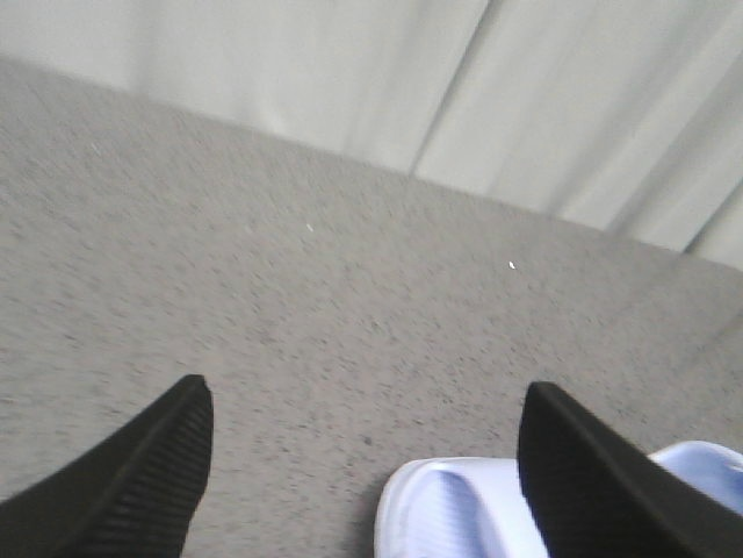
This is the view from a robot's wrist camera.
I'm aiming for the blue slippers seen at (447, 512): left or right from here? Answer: Right
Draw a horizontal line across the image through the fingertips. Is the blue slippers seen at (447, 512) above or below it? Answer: Below
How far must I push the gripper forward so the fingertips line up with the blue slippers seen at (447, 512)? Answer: 9.6 cm
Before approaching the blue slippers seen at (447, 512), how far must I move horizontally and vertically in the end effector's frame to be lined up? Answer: Right by 3.4 cm / down by 11.8 cm
